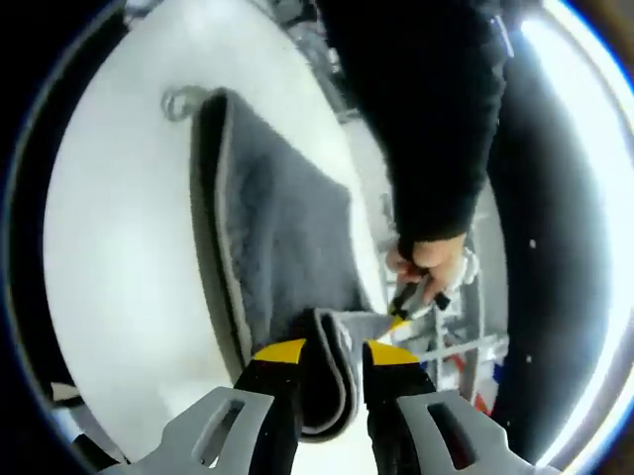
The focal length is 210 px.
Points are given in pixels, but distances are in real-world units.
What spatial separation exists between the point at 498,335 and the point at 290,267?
2988mm

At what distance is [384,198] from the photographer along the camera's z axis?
270.4cm

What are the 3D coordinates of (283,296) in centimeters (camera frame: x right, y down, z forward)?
(-3.8, 4.0, 16.4)

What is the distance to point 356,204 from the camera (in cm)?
87.2

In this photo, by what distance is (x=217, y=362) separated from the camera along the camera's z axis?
0.294ft

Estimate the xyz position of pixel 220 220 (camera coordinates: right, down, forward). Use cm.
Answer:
(-6.7, -1.6, 11.4)

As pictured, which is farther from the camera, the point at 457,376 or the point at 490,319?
the point at 490,319

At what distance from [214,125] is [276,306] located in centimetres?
14.7

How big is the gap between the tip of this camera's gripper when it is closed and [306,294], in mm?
81

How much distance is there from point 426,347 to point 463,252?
2996mm

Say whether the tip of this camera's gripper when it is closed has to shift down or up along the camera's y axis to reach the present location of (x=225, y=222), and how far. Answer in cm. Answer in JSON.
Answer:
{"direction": "up", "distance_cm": 7.0}

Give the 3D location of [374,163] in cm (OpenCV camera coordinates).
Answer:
(59.3, -113.6, 267.6)

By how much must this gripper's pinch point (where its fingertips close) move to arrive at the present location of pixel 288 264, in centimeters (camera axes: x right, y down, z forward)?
(-4.9, -4.0, 5.4)

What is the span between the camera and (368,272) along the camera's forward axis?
0.742 metres

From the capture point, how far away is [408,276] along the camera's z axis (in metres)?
0.309

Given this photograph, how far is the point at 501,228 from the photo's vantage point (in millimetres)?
2271

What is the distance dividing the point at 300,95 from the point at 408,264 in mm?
449

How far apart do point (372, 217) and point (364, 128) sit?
4.272ft

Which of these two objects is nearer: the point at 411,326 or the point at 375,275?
the point at 375,275

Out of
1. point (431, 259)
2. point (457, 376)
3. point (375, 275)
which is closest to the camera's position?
point (431, 259)

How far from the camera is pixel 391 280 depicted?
8.074 ft

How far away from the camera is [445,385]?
204.8 cm

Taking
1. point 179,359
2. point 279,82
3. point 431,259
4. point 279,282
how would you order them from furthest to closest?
1. point 279,82
2. point 431,259
3. point 279,282
4. point 179,359

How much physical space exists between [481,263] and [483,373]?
61.90 inches

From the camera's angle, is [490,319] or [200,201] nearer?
[200,201]

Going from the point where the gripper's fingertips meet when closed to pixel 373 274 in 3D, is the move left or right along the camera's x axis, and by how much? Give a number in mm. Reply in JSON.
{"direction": "right", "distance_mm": 178}

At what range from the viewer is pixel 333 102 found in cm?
227.3
